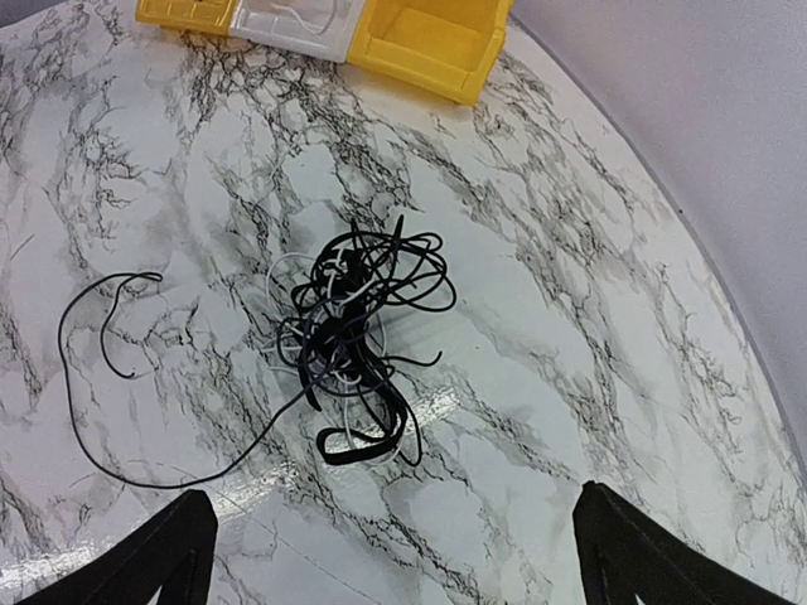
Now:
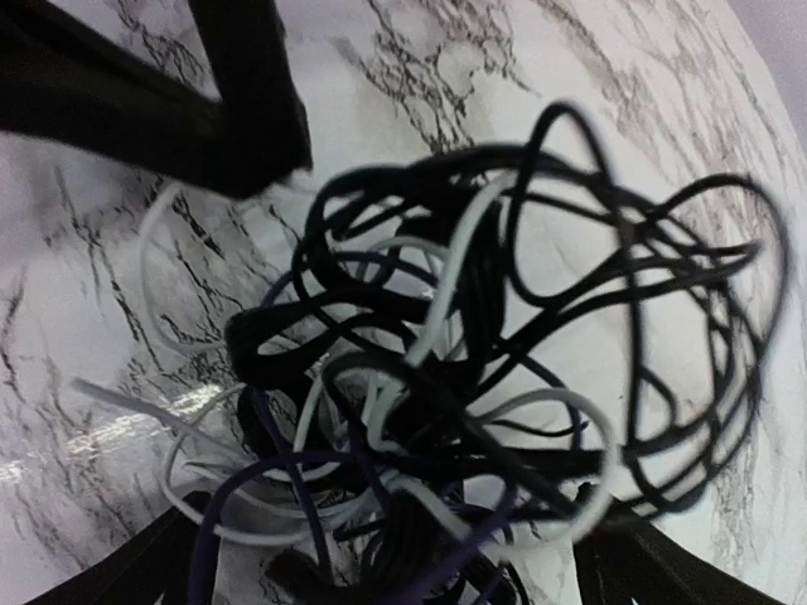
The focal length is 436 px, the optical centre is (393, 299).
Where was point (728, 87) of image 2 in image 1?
[573, 170]
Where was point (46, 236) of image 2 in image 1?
[208, 284]
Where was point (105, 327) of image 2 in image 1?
[237, 318]
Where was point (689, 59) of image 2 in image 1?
[537, 162]
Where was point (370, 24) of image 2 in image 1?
[340, 191]
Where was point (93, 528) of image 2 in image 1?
[224, 403]
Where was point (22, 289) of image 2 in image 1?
[197, 305]
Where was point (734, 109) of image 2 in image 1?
[577, 184]
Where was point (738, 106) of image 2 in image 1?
[582, 181]
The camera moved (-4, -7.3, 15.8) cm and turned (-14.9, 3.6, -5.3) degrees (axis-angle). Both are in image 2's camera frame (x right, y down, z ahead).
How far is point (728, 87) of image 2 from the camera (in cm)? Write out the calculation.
In image 1: (573, 170)
Lens distortion: too large to triangulate
Depth by eye ≈ 18.7 cm
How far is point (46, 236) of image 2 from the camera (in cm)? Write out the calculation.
In image 1: (208, 284)
Lens distortion: too large to triangulate
Depth by eye ≈ 9.2 cm
